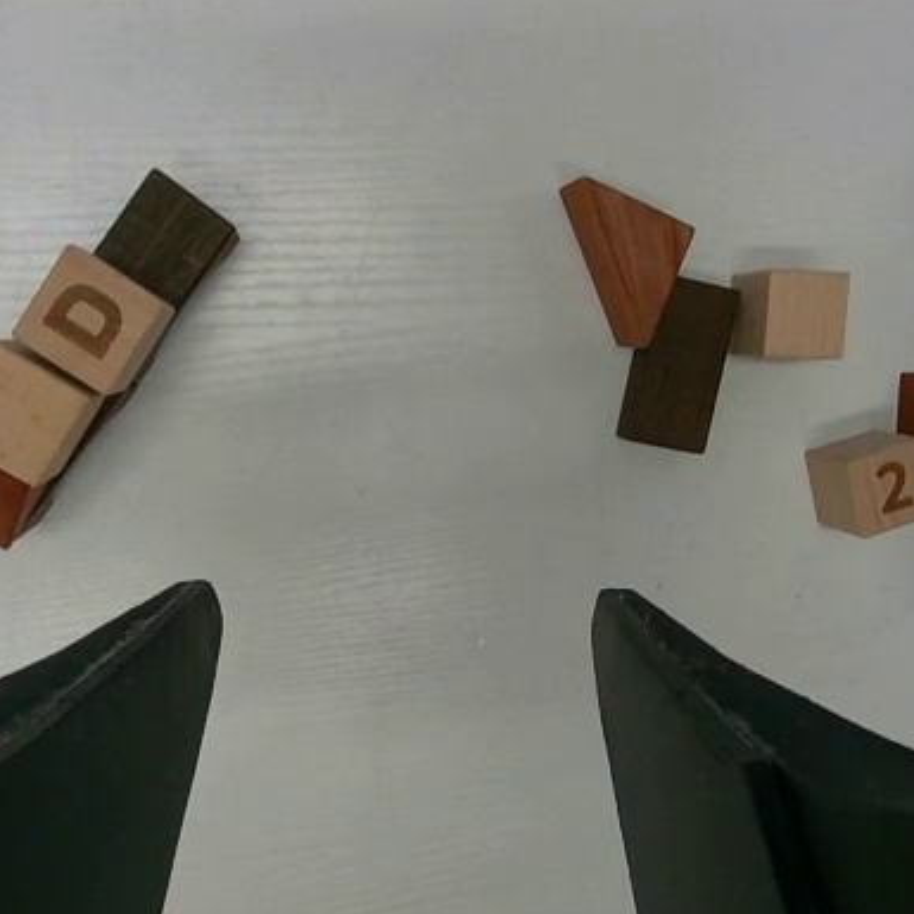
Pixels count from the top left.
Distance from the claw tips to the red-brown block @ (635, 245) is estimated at 7.6 inches.
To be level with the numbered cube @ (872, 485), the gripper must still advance 5.1 inches.
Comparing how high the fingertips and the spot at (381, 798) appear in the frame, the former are higher.
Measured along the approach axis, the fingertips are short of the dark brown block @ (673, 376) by 6.2 inches.
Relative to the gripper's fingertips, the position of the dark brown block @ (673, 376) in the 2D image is higher.
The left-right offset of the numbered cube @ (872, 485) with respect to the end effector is 6.2 inches right.
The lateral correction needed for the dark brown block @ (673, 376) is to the right.
